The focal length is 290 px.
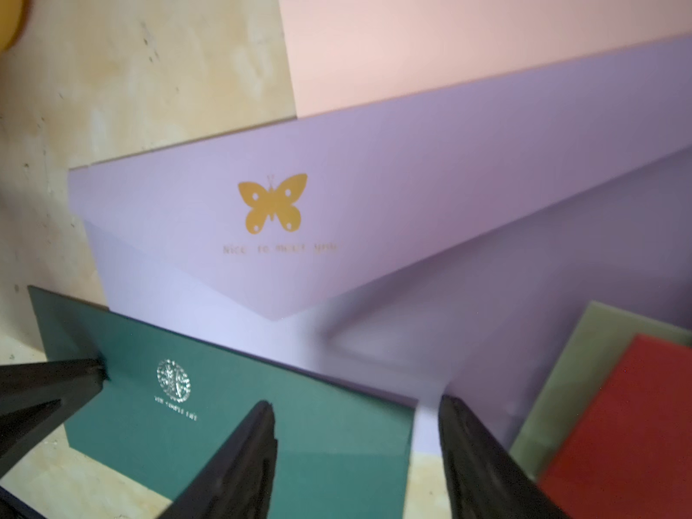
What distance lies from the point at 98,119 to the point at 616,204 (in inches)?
7.17

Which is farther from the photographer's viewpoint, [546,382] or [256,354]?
[256,354]

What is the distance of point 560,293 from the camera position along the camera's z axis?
3.04 inches

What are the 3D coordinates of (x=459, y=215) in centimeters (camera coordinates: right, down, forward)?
(3.3, -1.2, 8.2)

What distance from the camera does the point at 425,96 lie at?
3.03 inches

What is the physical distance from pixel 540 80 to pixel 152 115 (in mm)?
129

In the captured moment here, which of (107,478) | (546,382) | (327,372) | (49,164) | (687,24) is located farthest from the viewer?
(107,478)

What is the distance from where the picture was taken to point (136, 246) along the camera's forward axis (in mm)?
134

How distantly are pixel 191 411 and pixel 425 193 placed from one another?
5.78 inches

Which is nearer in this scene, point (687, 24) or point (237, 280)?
point (687, 24)

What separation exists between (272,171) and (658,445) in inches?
4.87

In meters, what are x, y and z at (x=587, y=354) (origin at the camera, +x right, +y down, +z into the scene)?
(0.067, 0.024, 0.078)

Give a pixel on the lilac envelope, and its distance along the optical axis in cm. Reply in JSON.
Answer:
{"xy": [402, 202], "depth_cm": 8.7}

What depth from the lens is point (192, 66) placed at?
10.1 centimetres

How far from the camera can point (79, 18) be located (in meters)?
0.113

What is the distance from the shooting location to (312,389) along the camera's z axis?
118 mm

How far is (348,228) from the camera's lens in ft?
0.312

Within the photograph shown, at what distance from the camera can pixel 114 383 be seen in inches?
6.57
